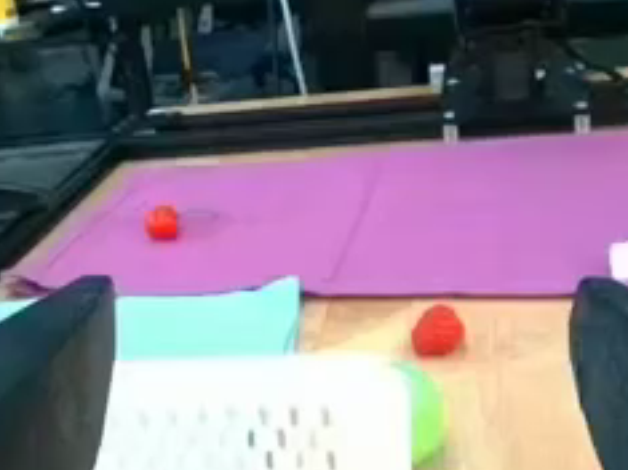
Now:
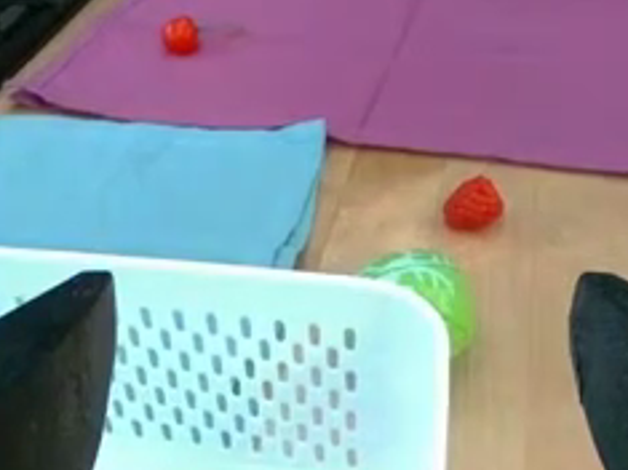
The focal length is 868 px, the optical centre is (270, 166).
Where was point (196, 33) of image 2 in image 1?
[177, 218]
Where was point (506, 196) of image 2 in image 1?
[467, 321]
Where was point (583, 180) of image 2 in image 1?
[536, 304]
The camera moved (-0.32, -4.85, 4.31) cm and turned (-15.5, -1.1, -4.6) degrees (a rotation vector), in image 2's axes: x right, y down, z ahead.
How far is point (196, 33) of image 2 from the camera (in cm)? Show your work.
In image 1: (177, 218)
Lens distortion: small
With the camera's turn undone = (177, 218) rotated by (15.5, 1.1, 4.6) degrees = (198, -26)
Disparity in y = -26 - 33 = -59 px
Pixels from centre = -26 - 166 = -192 px
Depth = (focal length × move down - pixels from centre × move ahead) / disparity = (868 × (-4.85) - (-192) × 4.31) / (-59) = (-4209.8 - (-827.52)) / (-59) = -3382.28 / (-59) = 57.3 cm
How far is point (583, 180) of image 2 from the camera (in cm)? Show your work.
In image 1: (536, 304)
Lens distortion: small
With the camera's turn undone = (536, 304) rotated by (15.5, 1.1, 4.6) degrees = (549, 90)
Disparity in y = 90 - 180 = -90 px
Pixels from centre = 90 - 166 = -76 px
Depth = (focal length × move down - pixels from centre × move ahead) / disparity = (868 × (-4.85) - (-76) × 4.31) / (-90) = (-4209.8 - (-327.56)) / (-90) = -3882.24 / (-90) = 43.1 cm
